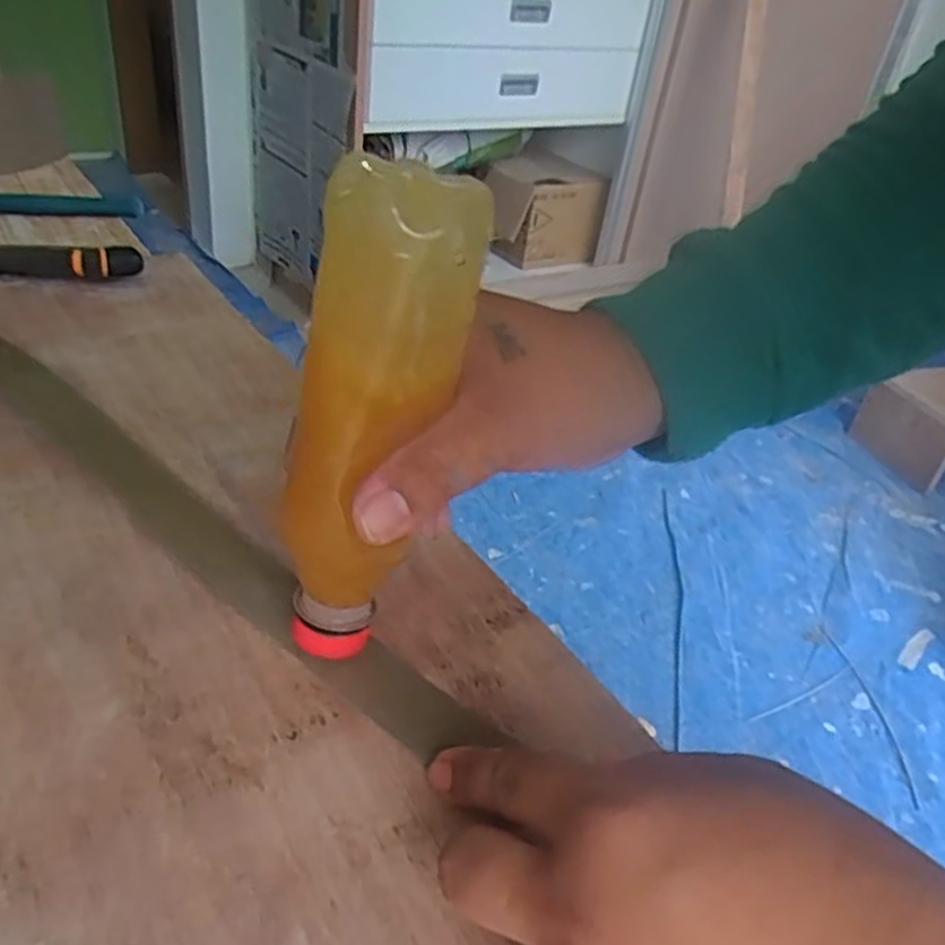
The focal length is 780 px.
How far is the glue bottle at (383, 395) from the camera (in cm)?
25.4
